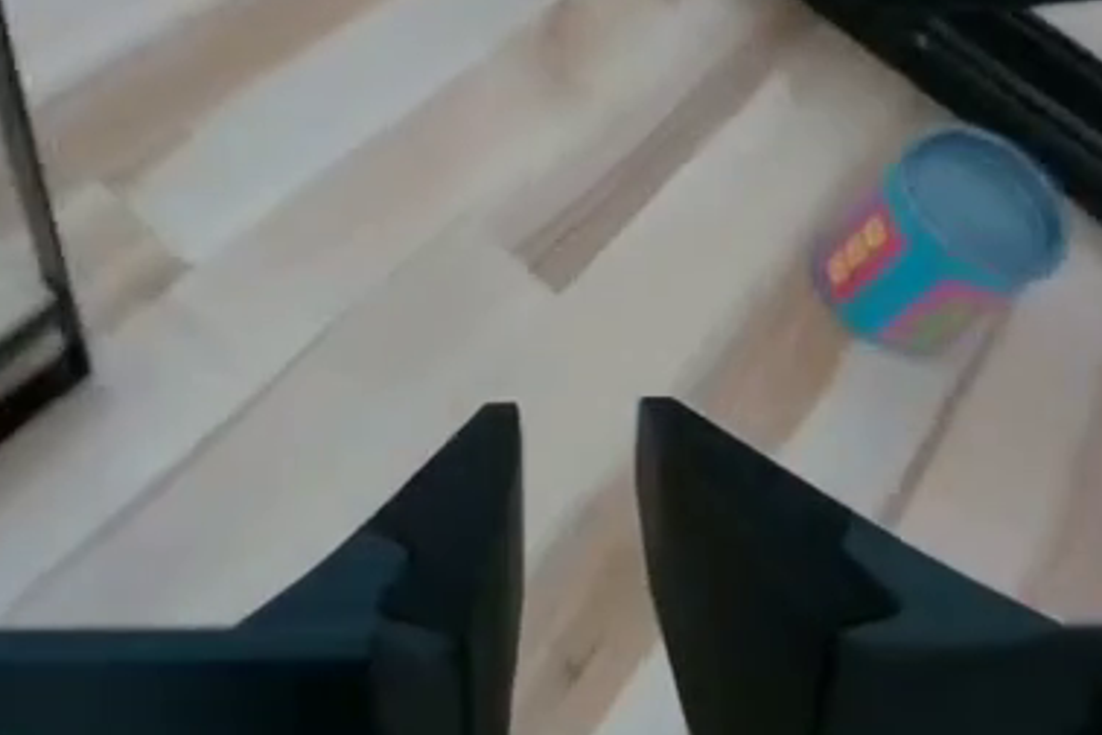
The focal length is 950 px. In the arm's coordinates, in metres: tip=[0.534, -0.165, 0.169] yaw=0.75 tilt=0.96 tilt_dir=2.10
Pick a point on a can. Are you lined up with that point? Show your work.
Can: at (943, 240)
Going straight down, the gripper lands at: (344, 688)
Error right in the image ≈ 0.172 m
Error up in the image ≈ 0.131 m
Image right, in the arm's axes = (cos(yaw), sin(yaw)) = (cos(0.75), sin(0.75)) = (0.732, 0.682)
Image up, in the arm's axes = (-sin(yaw), cos(yaw)) = (-0.682, 0.732)
Move = error right × image right + error up × image up = 0.172 × (0.732, 0.682) + 0.131 × (-0.682, 0.732) = (0.037, 0.213) m
Target = tip + move = (0.534, -0.165) + (0.037, 0.213) = (0.571, 0.048) m
Distance to move = √(0.037² + 0.213²) = 0.216 m
Lined up (within 0.02 m)? 0.216 ≥ 0.02, so no
